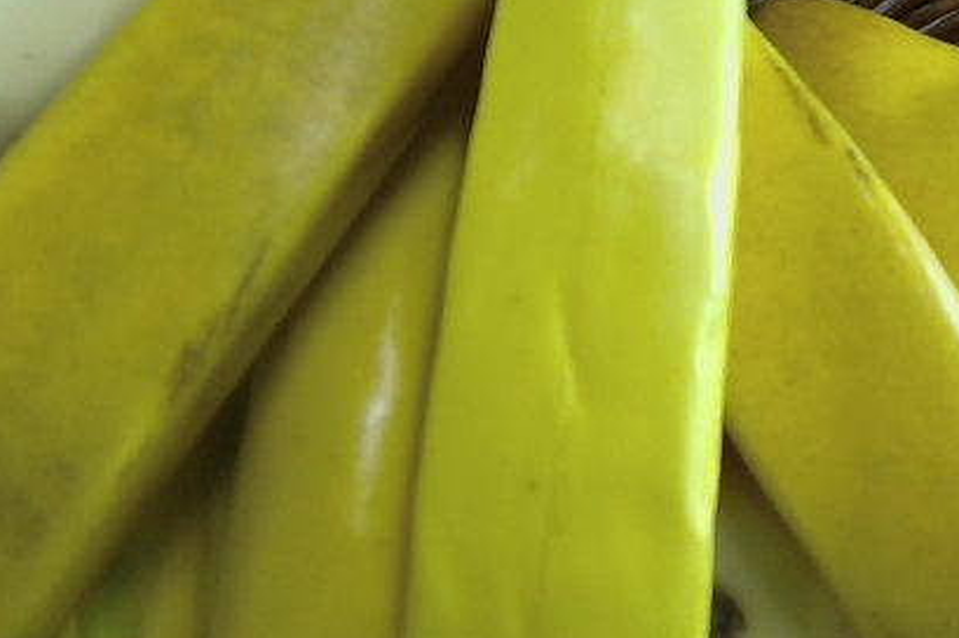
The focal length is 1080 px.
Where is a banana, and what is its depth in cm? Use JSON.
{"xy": [48, 364], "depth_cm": 13.2}
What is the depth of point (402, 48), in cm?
13.9
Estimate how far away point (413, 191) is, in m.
0.142
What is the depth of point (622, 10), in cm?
12.5
